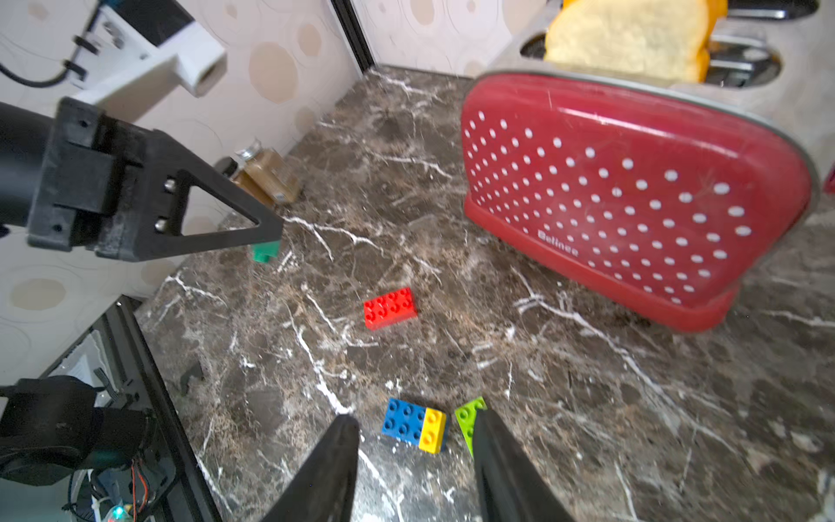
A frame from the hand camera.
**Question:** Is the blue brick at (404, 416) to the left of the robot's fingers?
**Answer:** yes

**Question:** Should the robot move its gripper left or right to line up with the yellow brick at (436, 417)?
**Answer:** right

